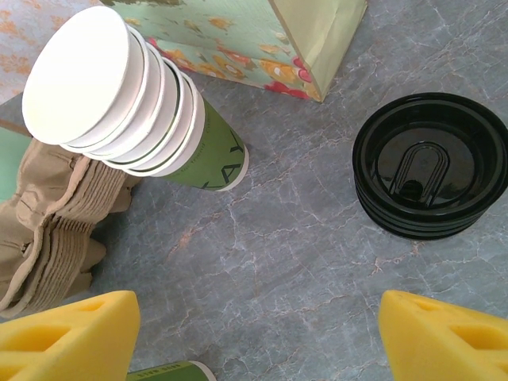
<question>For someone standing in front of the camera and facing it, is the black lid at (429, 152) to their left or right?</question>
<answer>left</answer>
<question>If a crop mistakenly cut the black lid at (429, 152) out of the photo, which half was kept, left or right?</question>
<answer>left</answer>
